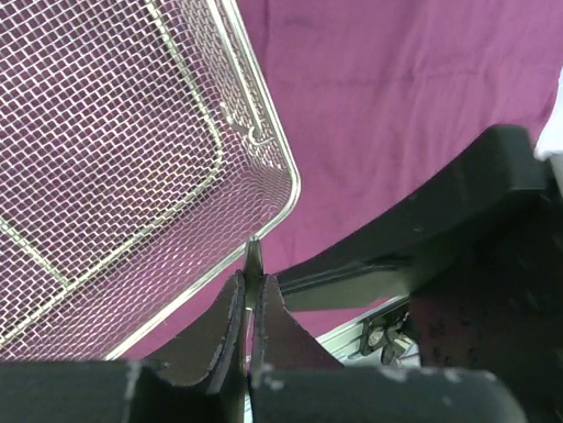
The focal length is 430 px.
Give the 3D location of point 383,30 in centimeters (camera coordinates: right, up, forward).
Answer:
(9.2, 16.3, 39.8)

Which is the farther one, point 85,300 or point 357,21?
point 357,21

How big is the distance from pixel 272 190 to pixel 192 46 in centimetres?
11.4

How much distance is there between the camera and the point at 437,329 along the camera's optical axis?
0.546ft

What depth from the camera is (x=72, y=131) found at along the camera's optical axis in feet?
0.872

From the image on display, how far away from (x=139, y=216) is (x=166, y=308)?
7.4cm

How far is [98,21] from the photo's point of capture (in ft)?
0.830

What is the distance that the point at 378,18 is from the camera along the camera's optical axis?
0.389 meters

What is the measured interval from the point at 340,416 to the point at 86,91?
0.911 feet

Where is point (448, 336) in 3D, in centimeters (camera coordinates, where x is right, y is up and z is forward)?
(6.2, -4.7, 15.9)

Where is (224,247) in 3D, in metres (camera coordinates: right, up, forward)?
(-0.042, -0.027, 0.315)

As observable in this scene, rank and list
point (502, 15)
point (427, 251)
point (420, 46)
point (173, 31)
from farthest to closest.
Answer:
point (502, 15) > point (420, 46) > point (173, 31) > point (427, 251)

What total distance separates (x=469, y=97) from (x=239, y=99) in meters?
0.366

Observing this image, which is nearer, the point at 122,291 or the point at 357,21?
the point at 122,291

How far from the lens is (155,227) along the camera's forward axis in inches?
12.90

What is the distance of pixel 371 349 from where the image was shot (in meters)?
0.615

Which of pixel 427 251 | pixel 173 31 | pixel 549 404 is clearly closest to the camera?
pixel 549 404

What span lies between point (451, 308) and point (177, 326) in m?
0.281

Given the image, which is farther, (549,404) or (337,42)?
(337,42)

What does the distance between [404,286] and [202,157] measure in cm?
20.1

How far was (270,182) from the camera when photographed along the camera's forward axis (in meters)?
0.331

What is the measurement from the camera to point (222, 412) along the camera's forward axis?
0.055 meters

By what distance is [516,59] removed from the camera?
559 mm
